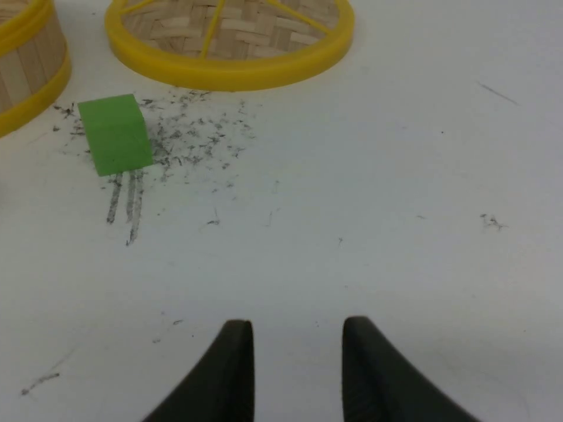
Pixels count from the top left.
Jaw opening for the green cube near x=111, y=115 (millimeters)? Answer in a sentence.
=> The physical width of the green cube near x=111, y=115 comes out to 34 mm.
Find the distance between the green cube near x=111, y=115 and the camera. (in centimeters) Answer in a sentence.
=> The green cube near x=111, y=115 appears at a camera distance of 30.7 cm.
